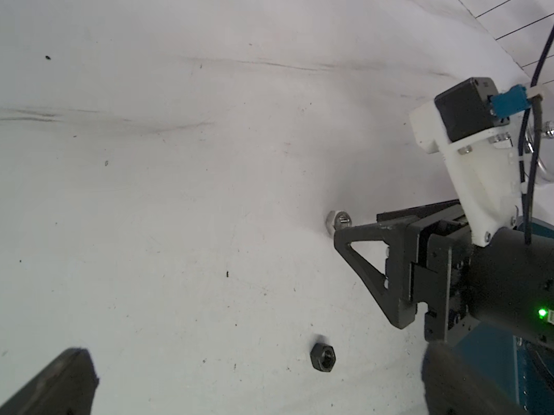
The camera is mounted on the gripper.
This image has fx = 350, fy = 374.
The along-axis distance from the fingertips to the black nut at pixel (321, 356) works out to 4.7 inches.
To be in line with the black nut at pixel (321, 356), the fingertips should slide 2.5 inches to the right.
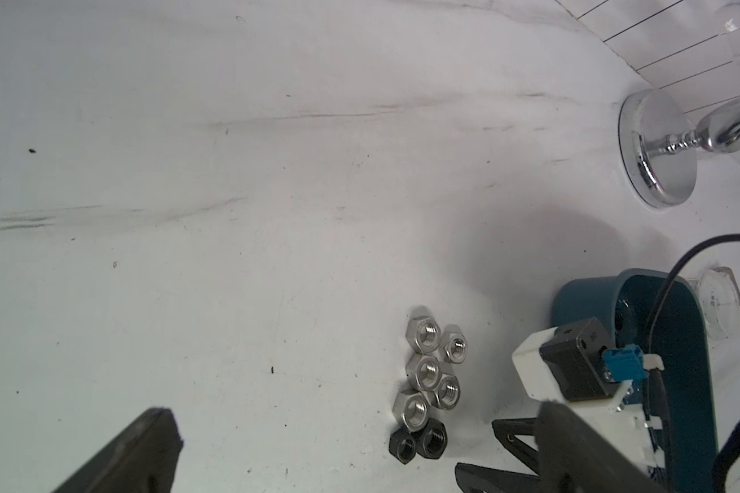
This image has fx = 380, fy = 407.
The along-axis distance from the fingertips to the black nut at pixel (403, 444) works out to 4.4 inches.
To be in line with the small silver nut at pixel (422, 331), the fingertips should slide 2.6 inches to the right.
